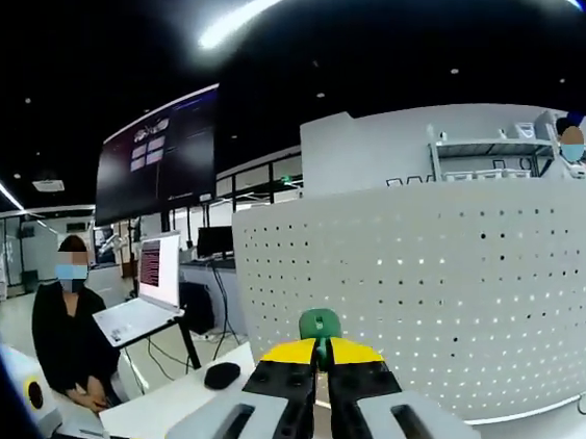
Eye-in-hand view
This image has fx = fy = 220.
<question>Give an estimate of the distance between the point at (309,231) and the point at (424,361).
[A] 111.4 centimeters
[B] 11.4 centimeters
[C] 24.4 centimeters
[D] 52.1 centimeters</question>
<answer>C</answer>
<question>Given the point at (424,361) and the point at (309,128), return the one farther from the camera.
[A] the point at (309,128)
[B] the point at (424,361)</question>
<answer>A</answer>
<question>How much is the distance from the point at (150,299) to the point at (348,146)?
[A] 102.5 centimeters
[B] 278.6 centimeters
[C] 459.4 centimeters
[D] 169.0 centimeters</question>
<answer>B</answer>
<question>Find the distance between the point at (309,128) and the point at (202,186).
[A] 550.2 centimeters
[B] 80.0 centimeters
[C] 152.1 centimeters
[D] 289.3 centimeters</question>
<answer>D</answer>
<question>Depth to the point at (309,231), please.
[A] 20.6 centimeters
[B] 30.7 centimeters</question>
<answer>B</answer>
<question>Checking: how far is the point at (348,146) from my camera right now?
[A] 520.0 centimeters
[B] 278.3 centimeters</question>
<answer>B</answer>
